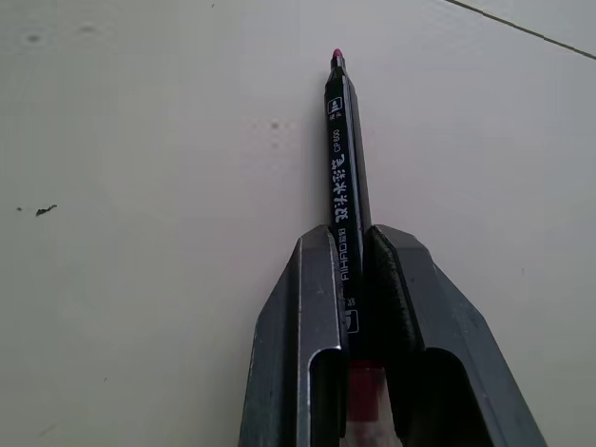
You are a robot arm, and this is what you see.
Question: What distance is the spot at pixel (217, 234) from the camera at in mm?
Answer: 105 mm.

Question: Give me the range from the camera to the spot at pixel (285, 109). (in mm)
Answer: 124 mm.

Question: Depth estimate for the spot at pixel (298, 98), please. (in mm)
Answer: 126 mm.

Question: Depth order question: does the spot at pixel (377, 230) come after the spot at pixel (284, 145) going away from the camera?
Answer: No.

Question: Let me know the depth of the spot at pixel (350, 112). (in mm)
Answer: 110 mm.

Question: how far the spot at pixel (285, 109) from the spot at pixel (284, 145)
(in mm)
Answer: 13 mm.

